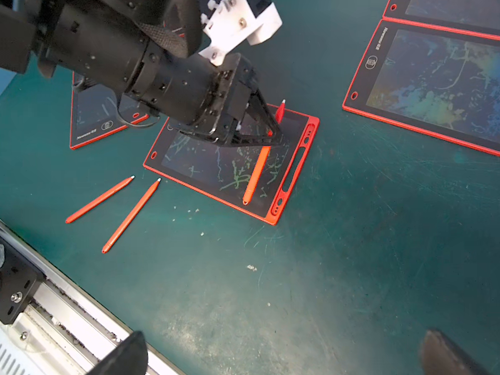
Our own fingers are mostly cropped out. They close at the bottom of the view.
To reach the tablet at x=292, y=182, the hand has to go right.
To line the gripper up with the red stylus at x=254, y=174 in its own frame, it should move 0.036 metres to the left and 0.056 metres down.
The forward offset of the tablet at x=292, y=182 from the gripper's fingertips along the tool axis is 0.259 metres.
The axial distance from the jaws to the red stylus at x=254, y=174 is 0.277 metres.
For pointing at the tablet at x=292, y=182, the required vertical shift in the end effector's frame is down.
